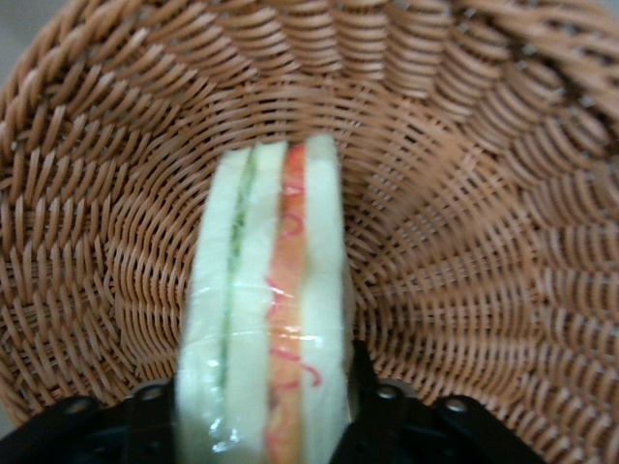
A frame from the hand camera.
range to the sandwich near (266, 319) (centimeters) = 10.6
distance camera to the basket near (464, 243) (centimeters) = 16.0
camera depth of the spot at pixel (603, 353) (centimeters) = 14.0
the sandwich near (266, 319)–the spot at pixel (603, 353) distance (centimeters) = 12.8
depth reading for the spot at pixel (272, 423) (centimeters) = 9.8
